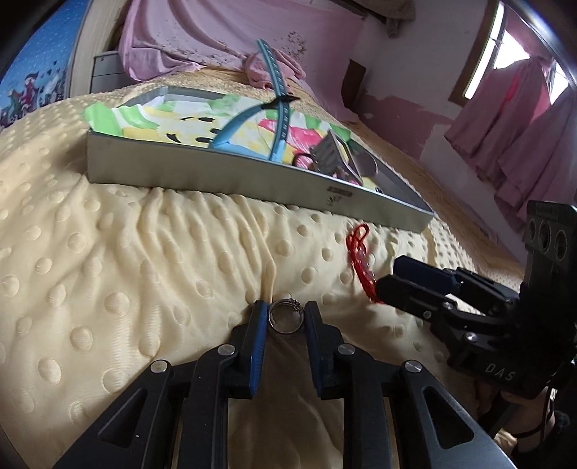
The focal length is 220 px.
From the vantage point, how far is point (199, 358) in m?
0.069

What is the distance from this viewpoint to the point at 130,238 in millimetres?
87

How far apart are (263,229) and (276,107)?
79 millimetres

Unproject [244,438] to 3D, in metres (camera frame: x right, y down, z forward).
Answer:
(-0.016, 0.072, 0.062)

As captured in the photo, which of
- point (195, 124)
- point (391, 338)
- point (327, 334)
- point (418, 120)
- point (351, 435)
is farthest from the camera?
point (418, 120)

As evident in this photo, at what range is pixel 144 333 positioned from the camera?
0.067 meters

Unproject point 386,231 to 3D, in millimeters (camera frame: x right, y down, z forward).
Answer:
(96, -19, 196)

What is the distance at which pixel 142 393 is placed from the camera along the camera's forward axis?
0.162 feet

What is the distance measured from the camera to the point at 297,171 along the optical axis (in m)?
0.134

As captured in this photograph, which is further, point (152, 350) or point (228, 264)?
point (228, 264)

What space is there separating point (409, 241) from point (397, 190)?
0.119 meters

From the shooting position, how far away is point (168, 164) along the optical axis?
0.108m

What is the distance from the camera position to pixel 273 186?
14.1 cm

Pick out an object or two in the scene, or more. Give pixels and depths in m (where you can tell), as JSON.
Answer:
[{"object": "bumpy yellow bed blanket", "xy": [108, 260], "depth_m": 0.075}, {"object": "small silver ring", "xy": [286, 316]}]

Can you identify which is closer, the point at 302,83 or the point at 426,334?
the point at 426,334

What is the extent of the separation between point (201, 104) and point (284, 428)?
37.1 cm

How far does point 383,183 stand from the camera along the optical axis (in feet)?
1.005

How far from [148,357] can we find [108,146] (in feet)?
0.370
